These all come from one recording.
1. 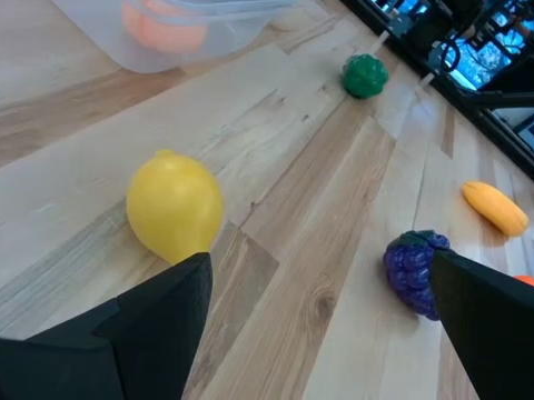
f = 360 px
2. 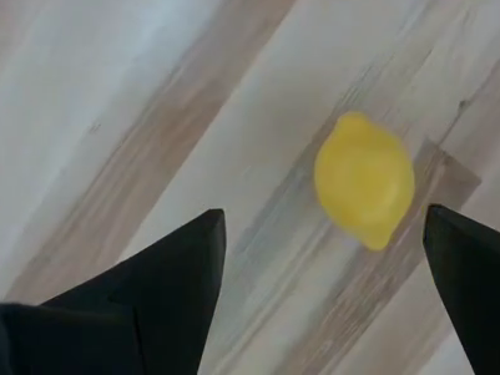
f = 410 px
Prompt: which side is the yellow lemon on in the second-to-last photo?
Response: left

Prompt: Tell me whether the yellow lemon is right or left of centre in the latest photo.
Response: right

